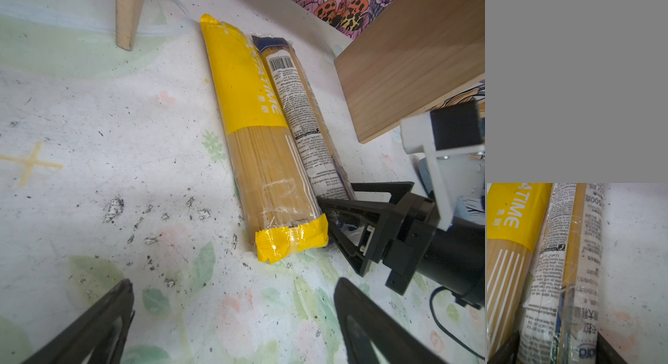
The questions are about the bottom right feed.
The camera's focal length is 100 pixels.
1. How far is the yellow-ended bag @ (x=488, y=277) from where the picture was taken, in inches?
Around 3.0 in
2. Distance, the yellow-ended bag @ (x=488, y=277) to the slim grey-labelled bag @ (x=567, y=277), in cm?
Around 7.0 cm
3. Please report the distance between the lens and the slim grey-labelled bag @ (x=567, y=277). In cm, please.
Around 8.1 cm
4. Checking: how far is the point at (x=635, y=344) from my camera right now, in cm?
Around 10.4 cm
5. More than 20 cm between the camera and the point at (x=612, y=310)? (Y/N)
N
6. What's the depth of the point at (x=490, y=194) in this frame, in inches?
Around 4.5 in
